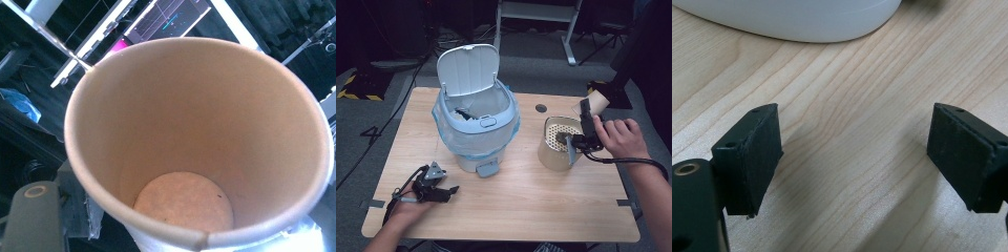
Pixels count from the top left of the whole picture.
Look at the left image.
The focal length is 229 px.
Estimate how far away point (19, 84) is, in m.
1.88
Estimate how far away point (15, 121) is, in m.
1.18
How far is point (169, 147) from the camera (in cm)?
13.9
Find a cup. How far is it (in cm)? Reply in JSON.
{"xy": [190, 137], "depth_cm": 13.3}
